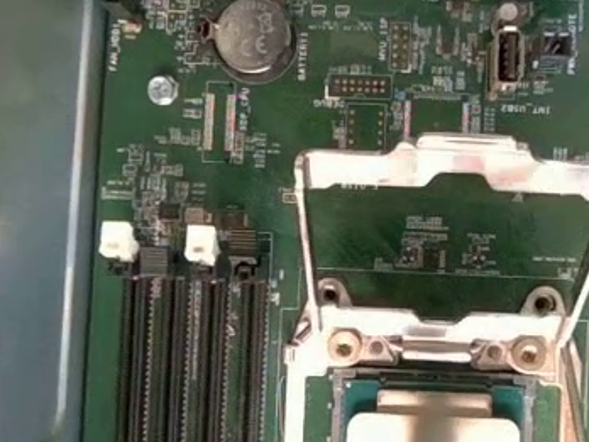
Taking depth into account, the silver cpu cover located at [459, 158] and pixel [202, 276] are 8 cm apart.
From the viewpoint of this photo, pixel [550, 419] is 16 cm away.
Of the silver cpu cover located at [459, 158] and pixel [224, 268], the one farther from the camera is pixel [224, 268].
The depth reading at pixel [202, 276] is 17 cm.
